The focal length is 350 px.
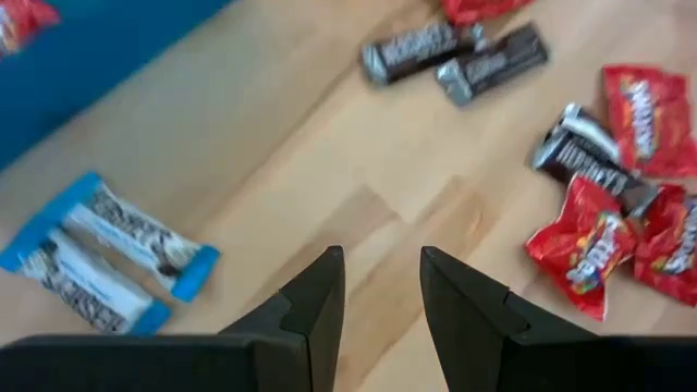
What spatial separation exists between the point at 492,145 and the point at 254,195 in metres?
0.165

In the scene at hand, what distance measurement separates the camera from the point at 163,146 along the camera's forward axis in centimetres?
21.8

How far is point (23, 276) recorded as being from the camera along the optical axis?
0.658ft

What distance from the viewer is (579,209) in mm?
235

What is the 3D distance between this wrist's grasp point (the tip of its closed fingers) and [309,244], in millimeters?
119

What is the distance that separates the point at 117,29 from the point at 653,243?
0.355 metres

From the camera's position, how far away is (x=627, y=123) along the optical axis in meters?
0.251

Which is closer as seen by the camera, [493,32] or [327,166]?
[327,166]

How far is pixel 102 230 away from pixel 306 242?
0.370 ft

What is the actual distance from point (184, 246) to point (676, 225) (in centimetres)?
32.0

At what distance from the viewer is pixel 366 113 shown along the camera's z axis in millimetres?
237

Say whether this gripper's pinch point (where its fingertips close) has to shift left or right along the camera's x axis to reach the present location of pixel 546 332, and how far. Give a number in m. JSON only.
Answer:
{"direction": "right", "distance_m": 0.022}

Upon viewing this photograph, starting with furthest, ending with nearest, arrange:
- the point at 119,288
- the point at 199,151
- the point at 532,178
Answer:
the point at 532,178, the point at 199,151, the point at 119,288

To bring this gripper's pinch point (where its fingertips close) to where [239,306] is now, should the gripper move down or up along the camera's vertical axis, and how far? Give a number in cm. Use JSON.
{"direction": "down", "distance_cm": 4.6}

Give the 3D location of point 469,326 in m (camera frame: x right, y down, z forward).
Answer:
(0.024, 0.026, 0.072)

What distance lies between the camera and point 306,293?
74 mm

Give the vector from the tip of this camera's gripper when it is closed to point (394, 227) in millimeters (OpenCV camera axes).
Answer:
(18, -1, 121)

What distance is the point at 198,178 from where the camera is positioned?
219mm

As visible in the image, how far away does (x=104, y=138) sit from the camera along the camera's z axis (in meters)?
0.215

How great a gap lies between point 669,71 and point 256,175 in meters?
0.321

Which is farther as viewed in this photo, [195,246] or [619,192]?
[619,192]

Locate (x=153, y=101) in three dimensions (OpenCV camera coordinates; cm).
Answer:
(-12.5, -6.1, 22.1)

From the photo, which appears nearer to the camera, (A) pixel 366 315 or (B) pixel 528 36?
(A) pixel 366 315

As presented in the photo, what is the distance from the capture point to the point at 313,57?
0.777 ft

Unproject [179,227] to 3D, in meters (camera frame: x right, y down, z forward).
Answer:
(-0.105, 0.017, 0.214)

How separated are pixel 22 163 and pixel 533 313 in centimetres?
27.3

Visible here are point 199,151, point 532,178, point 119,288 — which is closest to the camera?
point 119,288
